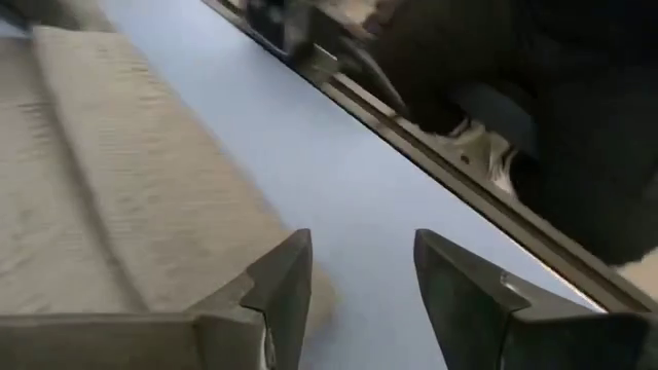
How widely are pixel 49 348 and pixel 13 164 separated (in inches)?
8.15

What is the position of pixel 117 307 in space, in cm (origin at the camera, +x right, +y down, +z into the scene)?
(-9.7, 5.4, 14.9)

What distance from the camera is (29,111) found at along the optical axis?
0.200 metres

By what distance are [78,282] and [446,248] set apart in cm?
16.6

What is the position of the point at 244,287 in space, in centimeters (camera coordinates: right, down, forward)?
(-1.8, 2.0, 6.7)

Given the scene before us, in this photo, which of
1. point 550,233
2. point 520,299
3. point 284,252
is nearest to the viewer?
point 520,299

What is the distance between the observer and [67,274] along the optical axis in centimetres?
15.6

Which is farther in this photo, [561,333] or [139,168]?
[139,168]

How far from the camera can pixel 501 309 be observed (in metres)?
0.060

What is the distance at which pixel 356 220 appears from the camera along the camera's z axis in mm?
166

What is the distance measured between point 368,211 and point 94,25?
224 millimetres

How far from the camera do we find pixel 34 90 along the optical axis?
0.686ft

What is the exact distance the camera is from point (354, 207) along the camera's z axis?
17.0 centimetres

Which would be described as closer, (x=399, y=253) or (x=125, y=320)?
(x=125, y=320)

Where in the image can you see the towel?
(93, 206)

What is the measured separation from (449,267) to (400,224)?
85mm

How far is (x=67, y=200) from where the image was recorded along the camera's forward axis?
6.89 inches

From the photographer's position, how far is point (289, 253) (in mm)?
86
